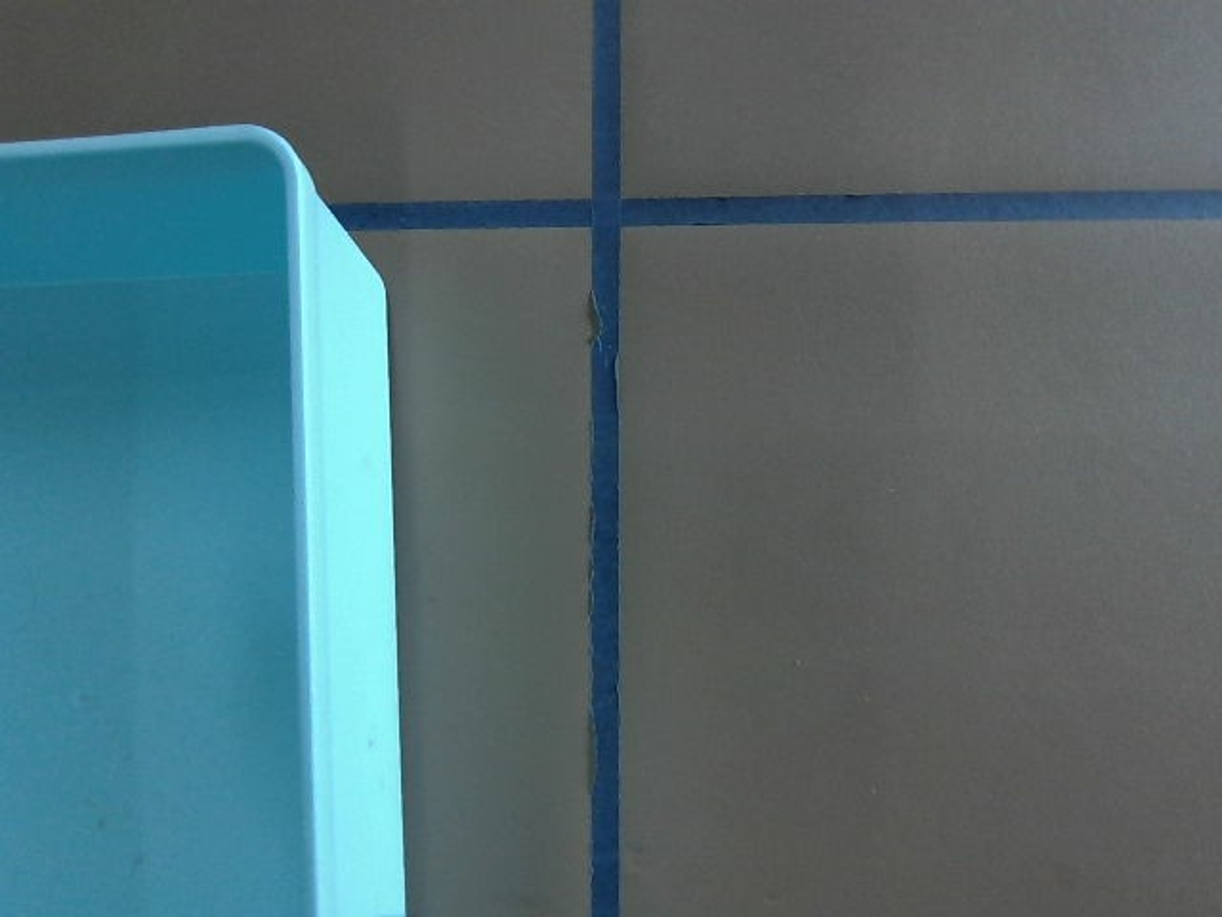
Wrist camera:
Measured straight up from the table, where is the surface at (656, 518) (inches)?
0.0 inches.
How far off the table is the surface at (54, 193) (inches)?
3.2 inches.
